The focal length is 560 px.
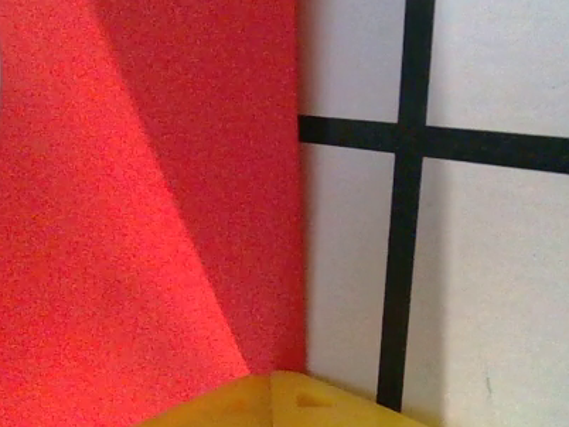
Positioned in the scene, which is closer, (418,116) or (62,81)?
(418,116)

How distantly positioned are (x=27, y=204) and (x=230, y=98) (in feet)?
0.24

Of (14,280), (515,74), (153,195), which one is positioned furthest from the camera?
(14,280)

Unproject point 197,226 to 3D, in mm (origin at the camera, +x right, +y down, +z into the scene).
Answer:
(-15, 2, 96)

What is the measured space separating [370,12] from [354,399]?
0.05 m

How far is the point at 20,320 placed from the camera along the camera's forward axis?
143 millimetres

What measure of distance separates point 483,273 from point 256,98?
0.04m

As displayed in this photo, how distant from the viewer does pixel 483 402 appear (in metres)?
0.07

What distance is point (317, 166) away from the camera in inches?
3.26

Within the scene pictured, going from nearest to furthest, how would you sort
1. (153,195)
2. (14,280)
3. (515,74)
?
1. (515,74)
2. (153,195)
3. (14,280)

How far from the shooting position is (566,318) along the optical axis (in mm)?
65

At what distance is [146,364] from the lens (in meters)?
0.11

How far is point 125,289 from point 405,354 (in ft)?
0.20

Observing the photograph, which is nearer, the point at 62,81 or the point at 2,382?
the point at 62,81

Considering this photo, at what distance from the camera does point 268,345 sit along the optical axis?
9.3 centimetres

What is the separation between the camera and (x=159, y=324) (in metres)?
0.11

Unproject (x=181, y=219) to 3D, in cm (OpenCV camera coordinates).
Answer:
(-1.8, 0.1, 9.8)

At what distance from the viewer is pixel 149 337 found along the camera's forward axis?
11.1cm

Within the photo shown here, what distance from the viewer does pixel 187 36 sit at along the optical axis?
0.293 ft

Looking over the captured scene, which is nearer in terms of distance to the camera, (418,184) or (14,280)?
(418,184)

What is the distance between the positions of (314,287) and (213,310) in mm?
21

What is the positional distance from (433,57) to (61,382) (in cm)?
11.7

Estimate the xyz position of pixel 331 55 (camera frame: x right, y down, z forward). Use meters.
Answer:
(0.007, -0.022, 0.078)
